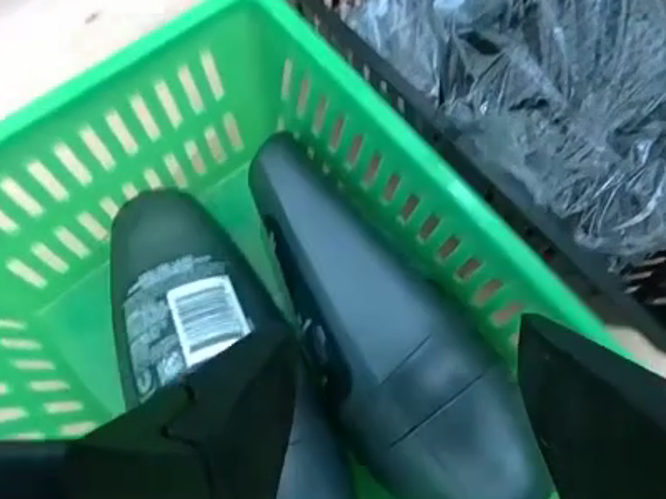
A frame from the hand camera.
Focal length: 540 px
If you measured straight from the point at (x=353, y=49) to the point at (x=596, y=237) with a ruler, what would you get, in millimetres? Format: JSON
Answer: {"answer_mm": 75}
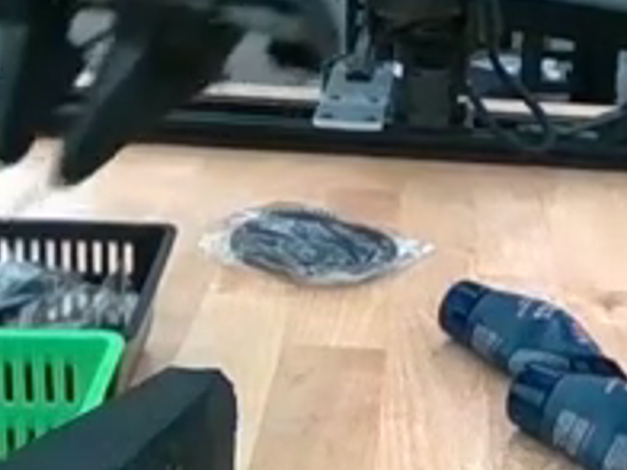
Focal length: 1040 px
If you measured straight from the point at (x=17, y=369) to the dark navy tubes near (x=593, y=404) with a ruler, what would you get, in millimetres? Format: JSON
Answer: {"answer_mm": 210}
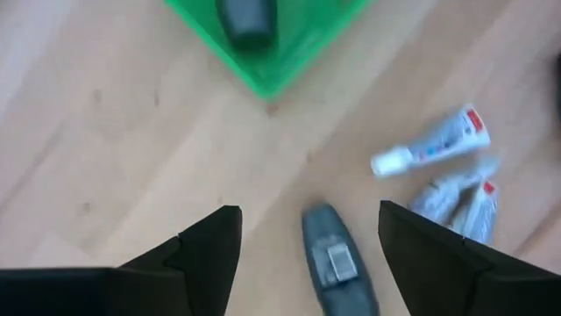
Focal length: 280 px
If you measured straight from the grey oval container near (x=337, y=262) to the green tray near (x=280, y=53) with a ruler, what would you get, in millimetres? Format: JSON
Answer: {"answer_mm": 174}
